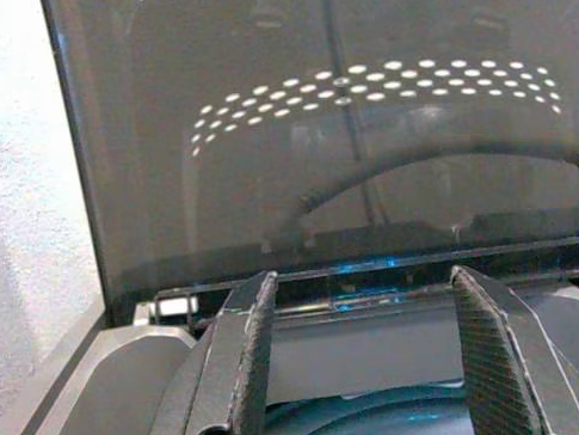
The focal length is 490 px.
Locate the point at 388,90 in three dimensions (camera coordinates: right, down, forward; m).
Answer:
(0.070, -0.089, 0.344)

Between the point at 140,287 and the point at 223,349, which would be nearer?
the point at 223,349

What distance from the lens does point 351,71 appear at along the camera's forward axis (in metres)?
0.34

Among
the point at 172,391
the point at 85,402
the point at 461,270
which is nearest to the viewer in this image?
the point at 172,391

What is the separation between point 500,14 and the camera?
1.088 ft

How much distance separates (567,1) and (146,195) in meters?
0.32

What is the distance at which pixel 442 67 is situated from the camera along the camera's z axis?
0.34m

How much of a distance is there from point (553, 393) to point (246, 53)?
0.998ft

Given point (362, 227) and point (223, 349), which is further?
point (362, 227)

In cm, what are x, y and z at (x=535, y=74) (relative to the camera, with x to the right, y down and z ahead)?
(17.4, -10.1, 34.2)

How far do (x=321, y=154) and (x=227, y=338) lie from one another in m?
0.28

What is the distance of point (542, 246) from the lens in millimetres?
356

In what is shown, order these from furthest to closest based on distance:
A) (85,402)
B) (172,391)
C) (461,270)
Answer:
(85,402) → (461,270) → (172,391)

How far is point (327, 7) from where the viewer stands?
0.33m

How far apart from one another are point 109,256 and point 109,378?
0.291 ft

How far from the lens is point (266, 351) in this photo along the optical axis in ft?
0.30

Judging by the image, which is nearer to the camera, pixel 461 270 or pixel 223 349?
pixel 223 349

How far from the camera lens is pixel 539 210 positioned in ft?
1.21

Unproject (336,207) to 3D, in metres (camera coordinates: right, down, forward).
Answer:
(0.035, -0.007, 0.363)

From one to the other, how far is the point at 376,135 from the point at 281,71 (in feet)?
0.27

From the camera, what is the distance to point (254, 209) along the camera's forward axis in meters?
0.36

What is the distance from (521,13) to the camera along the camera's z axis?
13.05 inches

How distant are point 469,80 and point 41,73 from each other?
412mm
